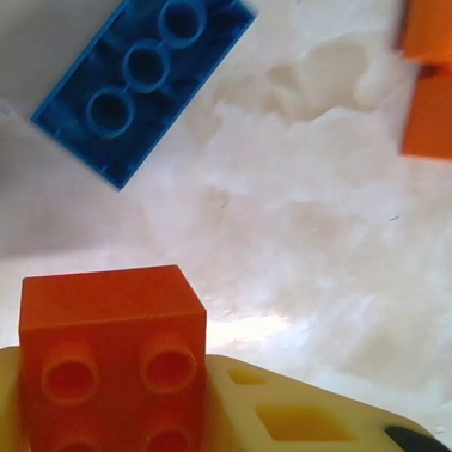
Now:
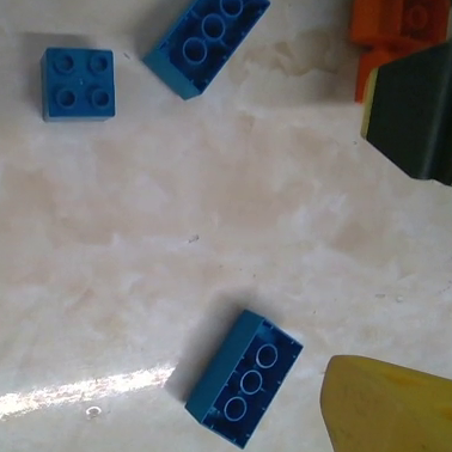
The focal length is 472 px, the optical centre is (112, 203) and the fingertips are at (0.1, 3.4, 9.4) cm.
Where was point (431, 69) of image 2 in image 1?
out of view
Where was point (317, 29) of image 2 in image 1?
[346, 39]
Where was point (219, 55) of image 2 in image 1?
[159, 114]
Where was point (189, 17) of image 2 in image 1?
[99, 51]
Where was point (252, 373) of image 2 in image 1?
out of view
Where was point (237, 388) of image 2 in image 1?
out of view
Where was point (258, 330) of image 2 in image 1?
out of view
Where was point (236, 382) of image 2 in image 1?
out of view
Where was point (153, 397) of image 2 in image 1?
out of view
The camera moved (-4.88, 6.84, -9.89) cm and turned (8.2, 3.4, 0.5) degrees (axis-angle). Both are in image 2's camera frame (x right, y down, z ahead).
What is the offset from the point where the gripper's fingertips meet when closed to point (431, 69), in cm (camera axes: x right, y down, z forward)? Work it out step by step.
Match in image 1: out of view, so can't triangulate
Depth ≈ 19.4 cm
Right of the camera ≈ 13.3 cm
Down from the camera ≈ -5.6 cm
From the fingertips = (right, down, depth) − fingertips = (13.3, -5.6, 19.4) − (0.1, 3.4, 9.4) = (13.2, -9.0, 10.0) cm
Between the fingers? no
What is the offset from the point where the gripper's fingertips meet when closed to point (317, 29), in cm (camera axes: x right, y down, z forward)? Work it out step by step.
Match in image 1: (346, 39)
Lens distortion: small
Corrected for the turn = (346, 39) rotated by (-8.2, -3.4, -0.5) degrees = (303, 113)
Shift in y = 113 − 29 = 84 px
Pixels from centre = 113 − 203 = -90 px
Depth = (focal length × move down − pixels from centre × move ahead) / shift = (472 × 6.84 − (-90) × (-9.89)) / 84 = (3228.48 − 890.1) / 84 = 2338.38 / 84 = 27.8 cm
Right of the camera = (x − centre x) × depth / focal length = (317 − 112) × 27.8 / 472 = 12.1 cm
Down from the camera = (y − centre y) × depth / focal length = (29 − 203) × 27.8 / 472 = -10.2 cm
From the fingertips = (right, down, depth) − fingertips = (12.1, -10.2, 27.8) − (0.1, 3.4, 9.4) = (12.0, -13.6, 18.4) cm
Between the fingers? no
